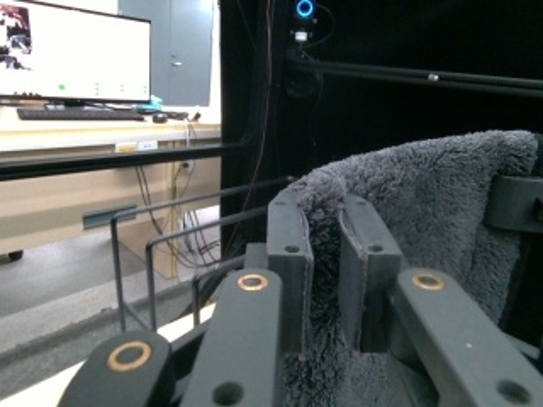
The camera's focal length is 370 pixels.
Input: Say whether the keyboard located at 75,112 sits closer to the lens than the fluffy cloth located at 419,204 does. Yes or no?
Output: no
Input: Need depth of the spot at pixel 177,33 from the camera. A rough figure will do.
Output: roughly 4.69 m
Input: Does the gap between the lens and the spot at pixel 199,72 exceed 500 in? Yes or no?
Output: no
